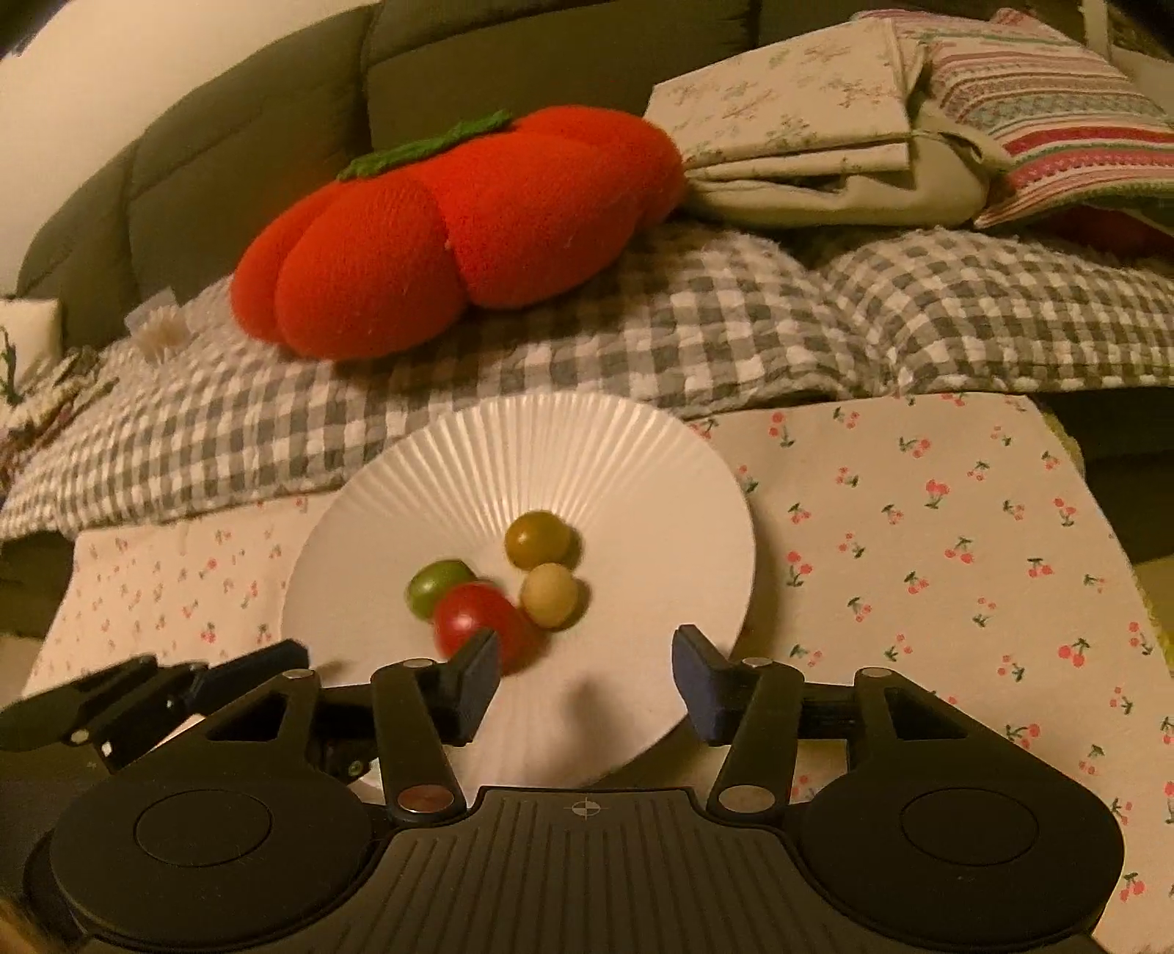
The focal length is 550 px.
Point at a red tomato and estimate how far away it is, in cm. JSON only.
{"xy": [470, 607], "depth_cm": 21.4}
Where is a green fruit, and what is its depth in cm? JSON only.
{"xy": [438, 577], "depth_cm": 23.5}
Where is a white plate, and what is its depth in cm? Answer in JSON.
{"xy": [654, 505], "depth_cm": 24.5}
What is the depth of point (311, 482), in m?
0.329
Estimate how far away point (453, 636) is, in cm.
21.2
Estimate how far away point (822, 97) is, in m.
0.340
